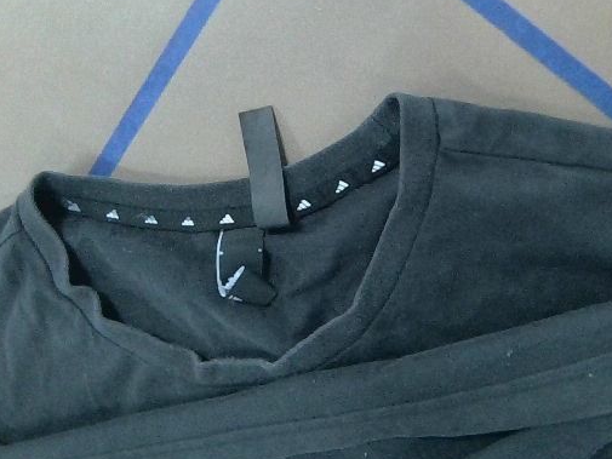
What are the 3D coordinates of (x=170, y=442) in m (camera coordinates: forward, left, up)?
(0.280, 0.068, -0.106)

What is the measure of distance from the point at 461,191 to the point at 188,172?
0.127m

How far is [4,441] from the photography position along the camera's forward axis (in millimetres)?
316

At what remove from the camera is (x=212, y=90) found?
0.863ft

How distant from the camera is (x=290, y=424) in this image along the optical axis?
26.2 cm

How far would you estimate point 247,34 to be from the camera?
10.07 inches

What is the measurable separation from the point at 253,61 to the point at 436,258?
4.78 inches

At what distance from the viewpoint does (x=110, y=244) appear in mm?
276

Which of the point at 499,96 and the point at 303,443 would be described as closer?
the point at 499,96

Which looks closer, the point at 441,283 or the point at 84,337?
the point at 441,283

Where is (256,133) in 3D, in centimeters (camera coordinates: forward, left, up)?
(26.0, 2.3, 4.4)

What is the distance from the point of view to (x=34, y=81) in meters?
0.279

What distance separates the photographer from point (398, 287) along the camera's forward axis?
0.247 meters

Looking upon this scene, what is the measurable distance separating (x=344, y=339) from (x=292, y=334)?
0.088 feet

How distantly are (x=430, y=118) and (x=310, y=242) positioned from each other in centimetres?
7.7

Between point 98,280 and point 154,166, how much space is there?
64 mm

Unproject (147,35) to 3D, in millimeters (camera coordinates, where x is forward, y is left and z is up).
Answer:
(265, 74, 90)

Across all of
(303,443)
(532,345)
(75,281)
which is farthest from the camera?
(75,281)

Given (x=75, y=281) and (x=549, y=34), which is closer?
(x=549, y=34)

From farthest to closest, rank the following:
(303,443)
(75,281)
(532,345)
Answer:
(75,281)
(303,443)
(532,345)

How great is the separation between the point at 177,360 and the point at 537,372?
6.67 inches

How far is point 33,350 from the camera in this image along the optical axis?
1.004 ft

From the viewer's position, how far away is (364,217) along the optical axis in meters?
0.250
